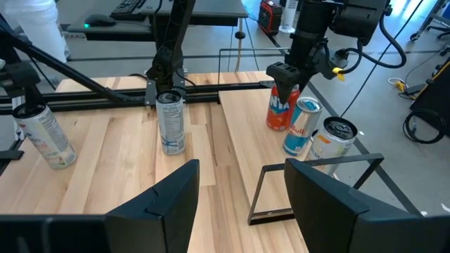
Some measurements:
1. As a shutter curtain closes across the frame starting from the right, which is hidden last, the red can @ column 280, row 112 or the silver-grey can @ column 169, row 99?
the silver-grey can
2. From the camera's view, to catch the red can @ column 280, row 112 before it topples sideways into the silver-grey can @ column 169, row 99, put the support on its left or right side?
left
